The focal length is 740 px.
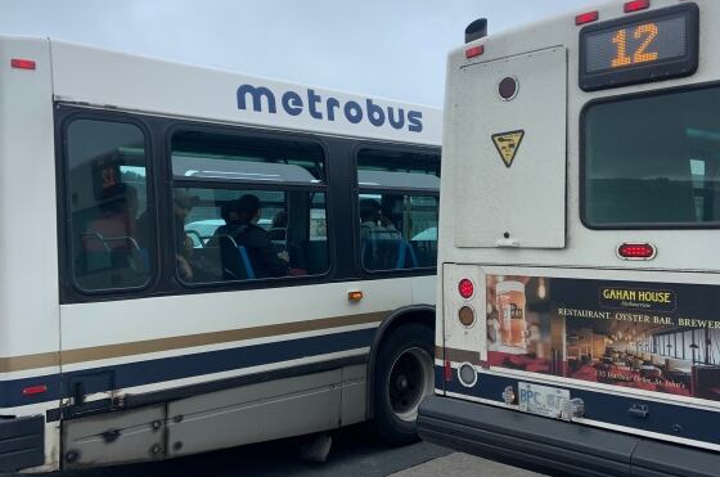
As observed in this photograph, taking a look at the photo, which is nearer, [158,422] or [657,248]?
[657,248]

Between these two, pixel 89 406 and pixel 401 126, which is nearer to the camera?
pixel 89 406

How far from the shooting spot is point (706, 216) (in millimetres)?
3351

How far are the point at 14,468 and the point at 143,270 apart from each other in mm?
1303

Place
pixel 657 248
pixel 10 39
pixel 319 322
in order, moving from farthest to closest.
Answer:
pixel 319 322
pixel 10 39
pixel 657 248

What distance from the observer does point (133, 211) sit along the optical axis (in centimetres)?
459

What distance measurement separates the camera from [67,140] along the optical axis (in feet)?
14.1

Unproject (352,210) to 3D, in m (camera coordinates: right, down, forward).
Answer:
(-0.05, -0.22, 5.86)

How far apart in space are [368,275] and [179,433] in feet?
6.47

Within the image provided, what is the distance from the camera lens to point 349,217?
5.82 m

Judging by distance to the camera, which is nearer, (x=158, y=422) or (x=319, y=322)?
(x=158, y=422)

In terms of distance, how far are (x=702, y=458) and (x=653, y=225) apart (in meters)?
1.08

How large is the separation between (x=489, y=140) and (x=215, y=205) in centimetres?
191

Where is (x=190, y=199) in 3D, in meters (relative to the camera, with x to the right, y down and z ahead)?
(-1.11, -0.25, 4.87)

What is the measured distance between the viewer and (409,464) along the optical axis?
18.5ft

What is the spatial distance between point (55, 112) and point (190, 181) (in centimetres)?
93

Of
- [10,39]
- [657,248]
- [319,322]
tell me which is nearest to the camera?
[657,248]

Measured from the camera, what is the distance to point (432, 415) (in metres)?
4.21

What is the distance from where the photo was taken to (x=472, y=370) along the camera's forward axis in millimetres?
4230

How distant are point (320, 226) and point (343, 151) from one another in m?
0.65

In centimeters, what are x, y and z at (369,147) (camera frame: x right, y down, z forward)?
(8, -75, 604)

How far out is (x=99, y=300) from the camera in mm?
4350

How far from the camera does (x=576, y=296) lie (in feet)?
12.3
